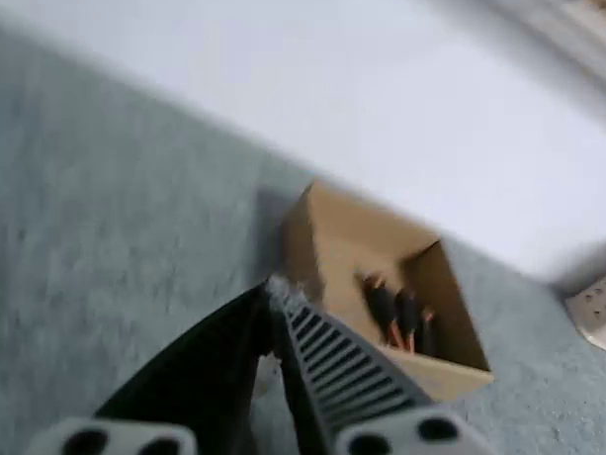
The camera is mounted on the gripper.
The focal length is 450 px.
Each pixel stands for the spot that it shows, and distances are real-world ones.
spatial distance the spot at (165,110) to the spot at (7,350): 0.290 m
the spot at (395,129) z distance from camera: 0.476 m
true distance the spot at (20,254) to the spot at (488,273): 0.496 m
spatial distance the spot at (353,321) to the spot at (459,231): 0.264 m
